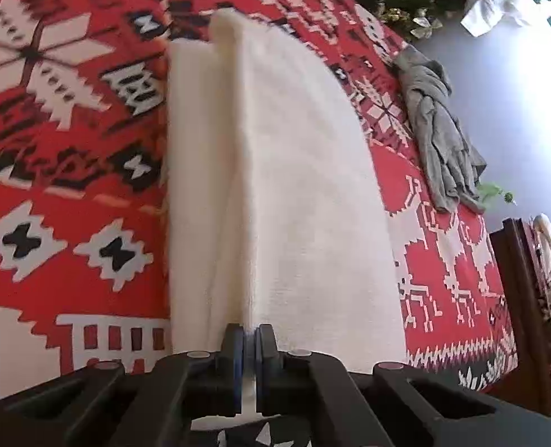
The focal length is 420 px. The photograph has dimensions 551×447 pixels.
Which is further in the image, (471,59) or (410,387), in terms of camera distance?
(471,59)

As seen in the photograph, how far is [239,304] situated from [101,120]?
116mm

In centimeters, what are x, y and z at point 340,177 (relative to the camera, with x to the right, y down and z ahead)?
(3.4, -2.4, 21.9)

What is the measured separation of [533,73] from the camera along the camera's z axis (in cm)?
113.7

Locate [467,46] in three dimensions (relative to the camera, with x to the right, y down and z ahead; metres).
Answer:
(0.709, -0.649, 1.328)

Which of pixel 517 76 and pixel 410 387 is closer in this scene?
pixel 410 387

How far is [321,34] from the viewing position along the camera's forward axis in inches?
16.70

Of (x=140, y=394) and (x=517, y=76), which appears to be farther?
(x=517, y=76)

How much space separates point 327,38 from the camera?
431 millimetres

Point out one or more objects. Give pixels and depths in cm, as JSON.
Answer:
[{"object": "cream cloth", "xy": [285, 195], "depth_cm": 18.5}]

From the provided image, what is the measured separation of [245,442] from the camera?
0.184 metres

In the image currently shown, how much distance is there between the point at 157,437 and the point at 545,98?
4.731 feet

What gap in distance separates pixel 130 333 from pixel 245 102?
11.7cm

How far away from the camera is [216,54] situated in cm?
22.5

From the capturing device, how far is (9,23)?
169mm

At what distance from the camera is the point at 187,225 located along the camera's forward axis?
0.604ft

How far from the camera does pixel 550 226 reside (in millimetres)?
901

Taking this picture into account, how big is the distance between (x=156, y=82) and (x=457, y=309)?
363 mm
